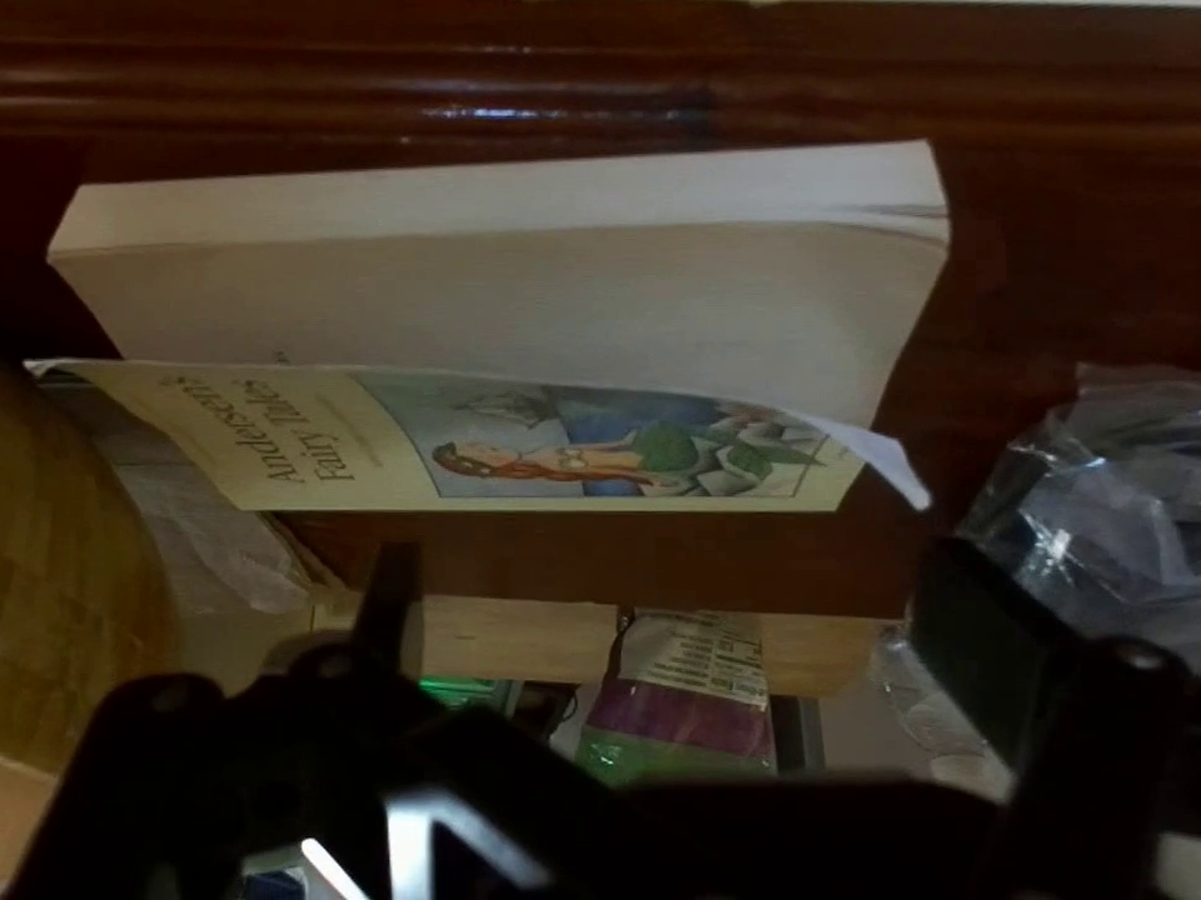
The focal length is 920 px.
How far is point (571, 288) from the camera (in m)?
0.209
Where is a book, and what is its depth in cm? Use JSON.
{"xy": [721, 276], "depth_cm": 20.3}
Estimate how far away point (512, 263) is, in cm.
20.3
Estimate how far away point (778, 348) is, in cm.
22.3
